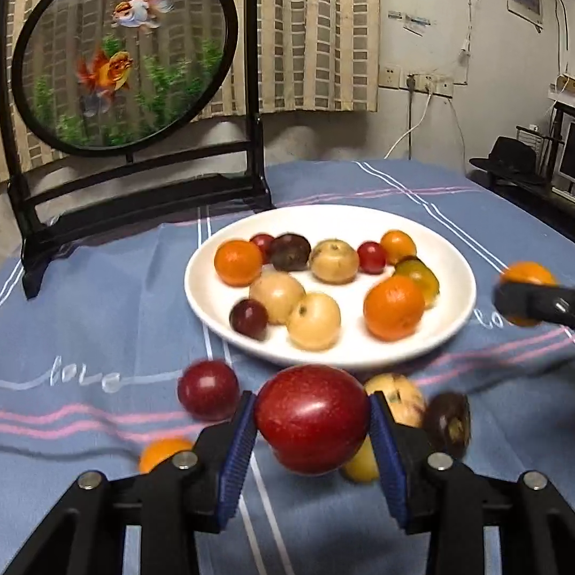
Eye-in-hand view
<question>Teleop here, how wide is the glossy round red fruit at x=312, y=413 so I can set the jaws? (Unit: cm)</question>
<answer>Around 3.8 cm</answer>
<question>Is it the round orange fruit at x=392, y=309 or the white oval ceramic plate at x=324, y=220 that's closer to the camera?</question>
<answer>The round orange fruit</answer>
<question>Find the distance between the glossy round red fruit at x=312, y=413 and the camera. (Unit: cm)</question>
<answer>Around 10.3 cm</answer>
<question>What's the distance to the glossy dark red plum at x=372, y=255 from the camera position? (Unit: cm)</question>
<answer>Around 30.0 cm</answer>
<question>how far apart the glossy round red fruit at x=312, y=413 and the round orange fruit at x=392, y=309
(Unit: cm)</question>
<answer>Around 13.4 cm</answer>
